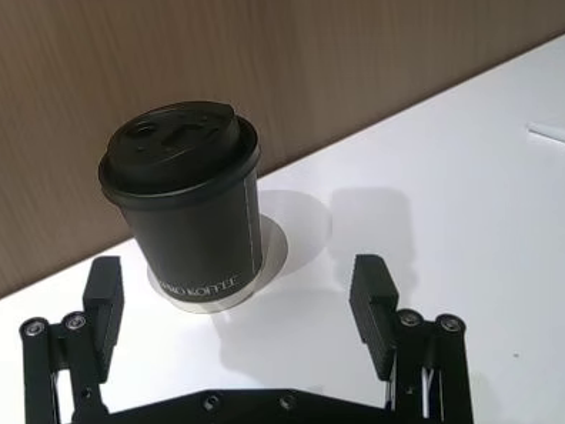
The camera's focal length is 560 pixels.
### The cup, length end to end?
115 mm

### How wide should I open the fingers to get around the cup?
71 mm

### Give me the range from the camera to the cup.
273 mm

